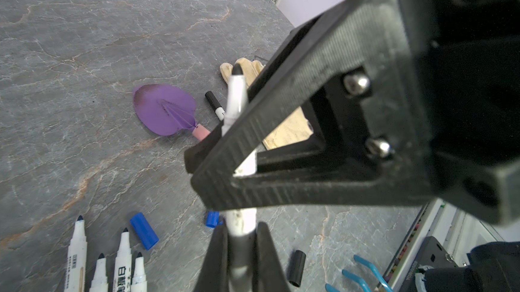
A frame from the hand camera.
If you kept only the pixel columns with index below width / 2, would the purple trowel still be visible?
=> Yes.
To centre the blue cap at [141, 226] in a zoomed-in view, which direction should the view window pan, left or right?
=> Left.
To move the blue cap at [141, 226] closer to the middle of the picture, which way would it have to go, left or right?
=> Right.
